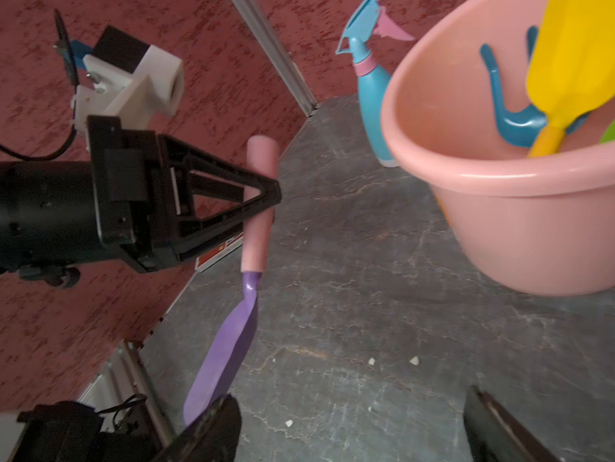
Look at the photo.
After swapping the blue spray bottle at x=369, y=22 with the purple blade, is the blue spray bottle at x=369, y=22 on the left or right side of the purple blade, as seen by the camera?
A) right
B) left
-> B
If someone viewed this photo upside down, would the blue spray bottle at x=369, y=22 look higher than the purple blade to them?
A) yes
B) no
-> B
If a vertical line through the gripper splits the frame and I delete the piece holding the purple blade, is it the left or right piece that gets deleted?
A) right
B) left
-> B
If the purple blade gets picked up only if it is not closer to the camera than the blue spray bottle at x=369, y=22, does the purple blade get picked up?
A) yes
B) no
-> B
If the gripper ignored the item closer to the image's bottom edge, which of the purple blade or the blue spray bottle at x=369, y=22 would it pick?
A) the purple blade
B) the blue spray bottle
-> B
